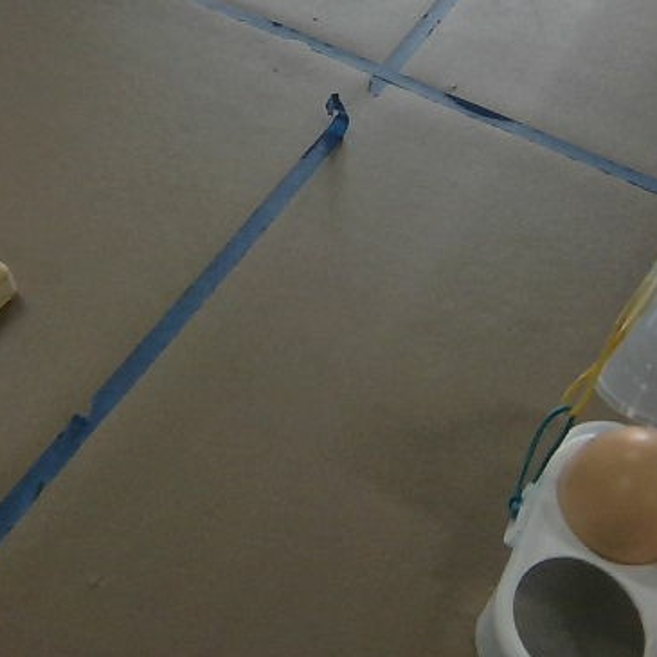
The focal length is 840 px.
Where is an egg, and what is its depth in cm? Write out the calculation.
Position in the image: (629, 485)
Opposite edges: (627, 427), (627, 562)
Apparent span = 562 − 427 = 135 px
Real span ≈ 4.5 cm
Distance from the camera = focal length × real span / apparent span = 840 × 4.5 / 135 = 28.0 cm
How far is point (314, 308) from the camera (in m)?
0.366
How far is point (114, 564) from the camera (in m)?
0.299
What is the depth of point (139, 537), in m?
0.305
